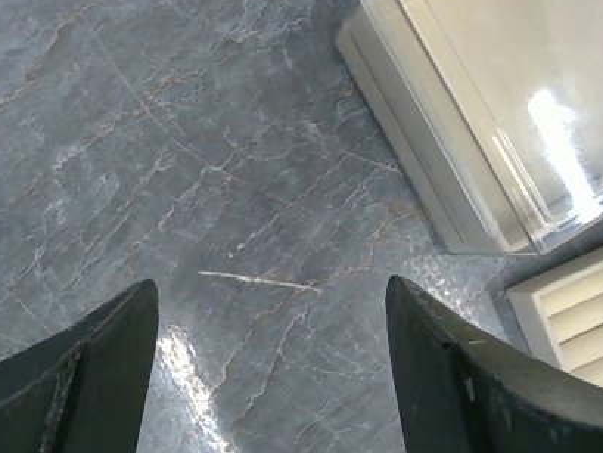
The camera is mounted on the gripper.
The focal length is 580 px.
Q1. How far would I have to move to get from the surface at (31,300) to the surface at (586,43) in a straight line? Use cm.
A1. 31.7cm

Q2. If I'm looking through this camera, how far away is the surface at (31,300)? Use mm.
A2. 304mm

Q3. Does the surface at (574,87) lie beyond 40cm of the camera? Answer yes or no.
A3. no

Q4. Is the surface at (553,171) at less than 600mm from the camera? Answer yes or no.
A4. yes

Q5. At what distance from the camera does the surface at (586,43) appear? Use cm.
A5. 29.6cm

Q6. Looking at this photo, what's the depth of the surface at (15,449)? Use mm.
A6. 70mm

